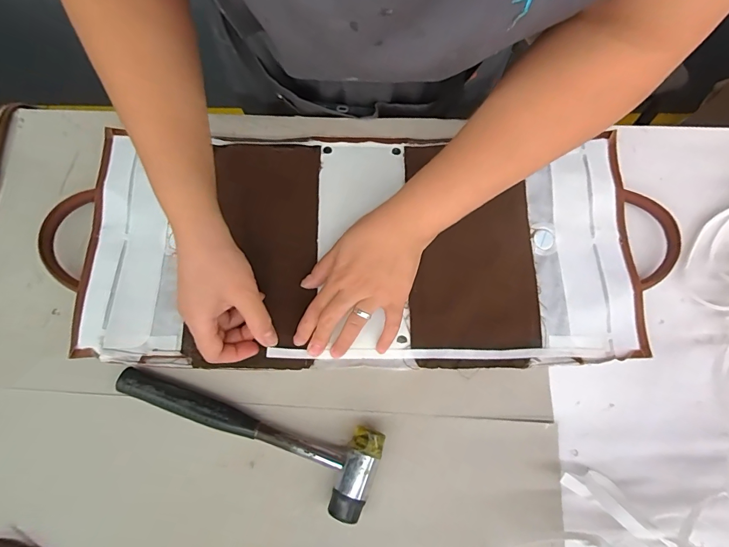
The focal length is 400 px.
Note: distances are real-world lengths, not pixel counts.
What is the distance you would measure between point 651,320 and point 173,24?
0.48 metres

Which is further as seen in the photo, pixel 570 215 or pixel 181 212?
pixel 570 215

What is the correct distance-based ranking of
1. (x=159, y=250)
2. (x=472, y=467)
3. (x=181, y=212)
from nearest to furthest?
(x=181, y=212) → (x=472, y=467) → (x=159, y=250)

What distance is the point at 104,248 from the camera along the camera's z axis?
38.1 centimetres

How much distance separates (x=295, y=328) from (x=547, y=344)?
233 millimetres

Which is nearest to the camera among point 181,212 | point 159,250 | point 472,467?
point 181,212

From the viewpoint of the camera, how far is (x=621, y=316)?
1.227 feet

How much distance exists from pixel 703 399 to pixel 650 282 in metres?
0.11

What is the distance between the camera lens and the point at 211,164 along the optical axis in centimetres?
32.2

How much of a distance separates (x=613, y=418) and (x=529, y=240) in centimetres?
17.8

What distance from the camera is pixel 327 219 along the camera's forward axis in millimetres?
403

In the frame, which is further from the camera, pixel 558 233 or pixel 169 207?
pixel 558 233

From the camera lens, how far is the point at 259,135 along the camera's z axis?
42.7 cm

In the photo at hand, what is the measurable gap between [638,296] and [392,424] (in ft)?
0.85

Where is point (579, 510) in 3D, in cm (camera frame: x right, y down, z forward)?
(18.1, 19.9, 33.5)

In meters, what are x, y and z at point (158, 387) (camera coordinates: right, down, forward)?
(-0.176, 0.098, 0.341)

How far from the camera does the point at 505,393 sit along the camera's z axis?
35.7 cm

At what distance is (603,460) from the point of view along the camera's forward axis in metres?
0.34

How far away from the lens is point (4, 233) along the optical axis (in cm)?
39.5

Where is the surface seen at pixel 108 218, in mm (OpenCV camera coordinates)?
(-252, -54, 390)

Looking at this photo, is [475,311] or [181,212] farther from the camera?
[475,311]

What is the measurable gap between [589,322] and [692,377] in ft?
0.35

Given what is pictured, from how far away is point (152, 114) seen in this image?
0.928ft
